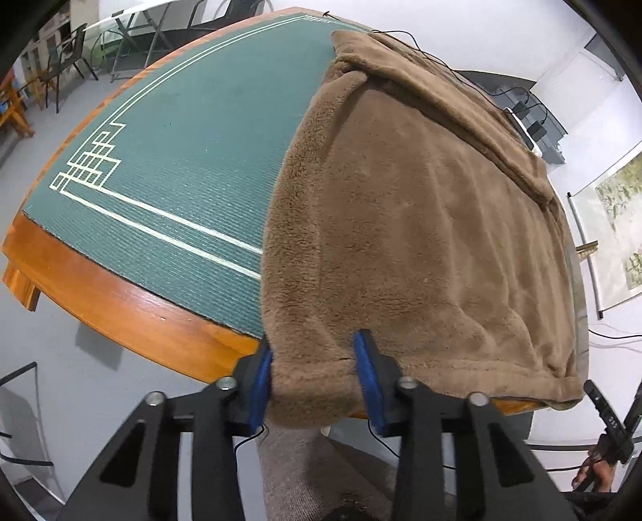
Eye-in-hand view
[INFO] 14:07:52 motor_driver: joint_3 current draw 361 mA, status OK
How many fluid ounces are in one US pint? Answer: 16 fluid ounces
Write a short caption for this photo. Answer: Gripper reaching for brown fleece on a table
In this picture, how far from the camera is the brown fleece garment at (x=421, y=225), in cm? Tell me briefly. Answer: Maybe 14.5 centimeters.
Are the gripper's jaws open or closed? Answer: Open
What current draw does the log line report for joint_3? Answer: 361 mA
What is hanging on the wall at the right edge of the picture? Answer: A picture or wall scroll
